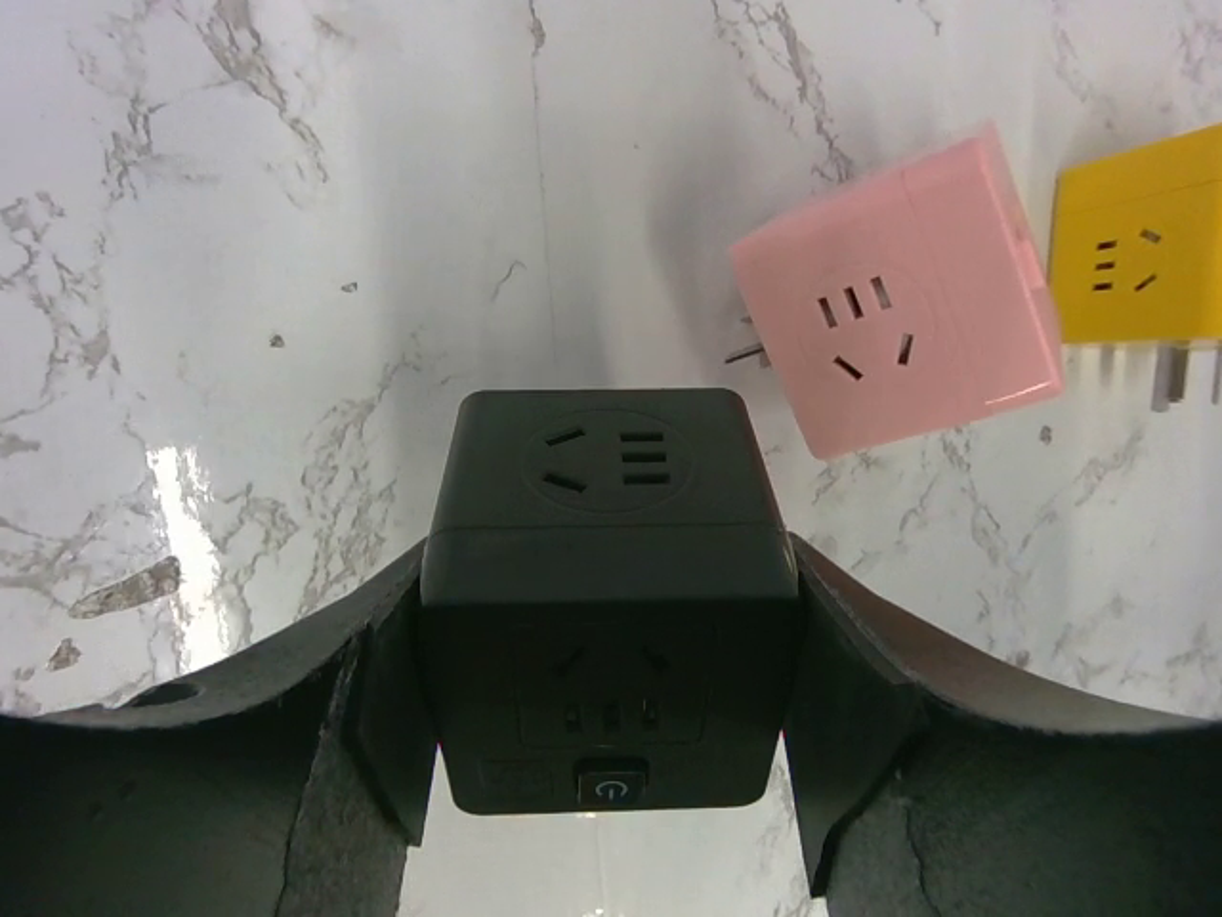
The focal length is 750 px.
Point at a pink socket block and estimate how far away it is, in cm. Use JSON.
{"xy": [898, 291], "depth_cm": 16.4}
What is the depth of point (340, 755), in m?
0.085
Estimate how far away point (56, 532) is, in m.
0.178
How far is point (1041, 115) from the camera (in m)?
0.247
